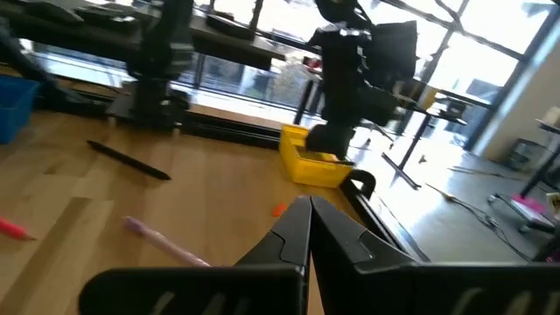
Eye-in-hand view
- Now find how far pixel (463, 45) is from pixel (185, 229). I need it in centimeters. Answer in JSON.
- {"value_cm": 475.3}
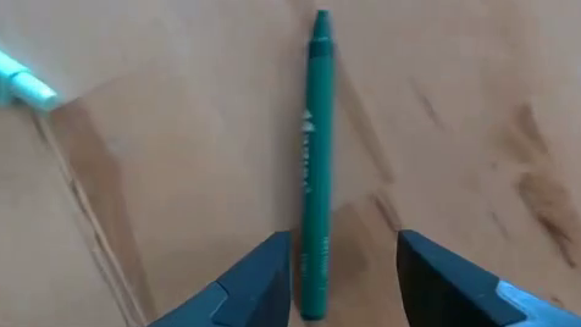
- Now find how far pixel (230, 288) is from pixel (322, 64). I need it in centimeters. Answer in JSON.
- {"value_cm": 6.9}
